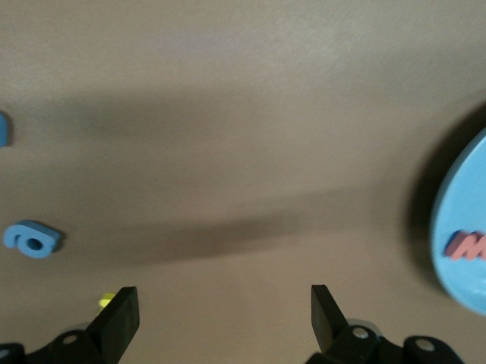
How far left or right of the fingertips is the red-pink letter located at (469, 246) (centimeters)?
That's 19.3 centimetres to the right.
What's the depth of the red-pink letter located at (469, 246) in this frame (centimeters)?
Roughly 23.5 centimetres.
